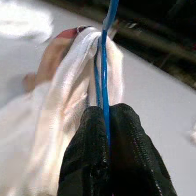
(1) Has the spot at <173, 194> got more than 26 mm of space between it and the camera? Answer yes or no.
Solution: yes
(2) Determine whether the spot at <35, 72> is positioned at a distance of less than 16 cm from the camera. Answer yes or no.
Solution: no
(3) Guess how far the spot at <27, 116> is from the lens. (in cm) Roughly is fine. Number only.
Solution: 22
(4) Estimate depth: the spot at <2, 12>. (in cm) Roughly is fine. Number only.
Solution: 36
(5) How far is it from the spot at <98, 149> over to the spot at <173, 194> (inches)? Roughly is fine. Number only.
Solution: 1
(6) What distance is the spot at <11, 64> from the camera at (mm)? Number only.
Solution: 289
